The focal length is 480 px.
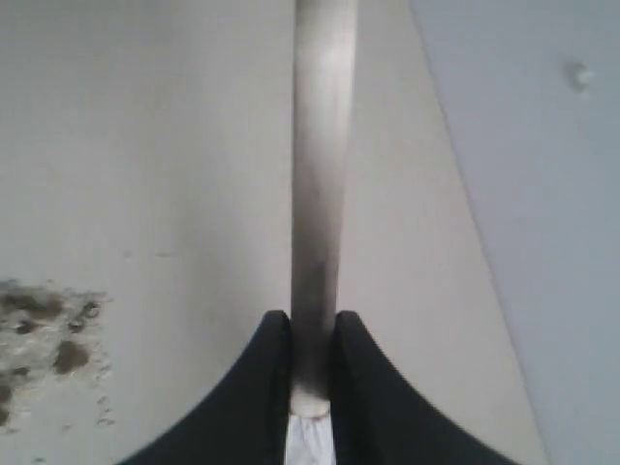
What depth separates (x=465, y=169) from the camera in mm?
428

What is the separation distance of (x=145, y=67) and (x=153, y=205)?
0.09 metres

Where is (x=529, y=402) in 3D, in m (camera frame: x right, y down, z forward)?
(0.177, 0.151, 0.387)

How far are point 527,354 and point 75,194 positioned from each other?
1.141ft

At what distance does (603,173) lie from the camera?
0.33 meters

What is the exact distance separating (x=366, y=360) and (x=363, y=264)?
25.8cm

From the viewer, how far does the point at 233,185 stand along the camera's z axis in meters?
0.31

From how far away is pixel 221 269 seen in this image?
28.6cm

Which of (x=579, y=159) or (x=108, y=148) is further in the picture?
(x=579, y=159)

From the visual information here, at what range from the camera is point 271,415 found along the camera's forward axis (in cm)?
7.6

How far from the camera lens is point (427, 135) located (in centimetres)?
43.8

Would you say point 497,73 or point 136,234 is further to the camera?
point 497,73

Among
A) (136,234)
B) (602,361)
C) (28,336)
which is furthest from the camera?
(602,361)

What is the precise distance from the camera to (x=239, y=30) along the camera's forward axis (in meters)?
0.35

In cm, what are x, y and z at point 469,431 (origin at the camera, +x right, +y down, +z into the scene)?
(11.6, 15.6, 34.7)

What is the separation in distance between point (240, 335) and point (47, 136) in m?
0.15

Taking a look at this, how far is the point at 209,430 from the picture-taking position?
0.07 meters

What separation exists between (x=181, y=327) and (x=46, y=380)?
6.7cm

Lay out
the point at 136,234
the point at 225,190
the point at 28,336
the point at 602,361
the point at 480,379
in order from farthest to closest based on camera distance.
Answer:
the point at 480,379
the point at 602,361
the point at 225,190
the point at 136,234
the point at 28,336

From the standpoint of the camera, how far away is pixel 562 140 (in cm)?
35.3

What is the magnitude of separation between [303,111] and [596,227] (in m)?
0.33

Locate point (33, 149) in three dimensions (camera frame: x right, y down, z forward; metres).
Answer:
(-0.142, -0.033, 0.249)
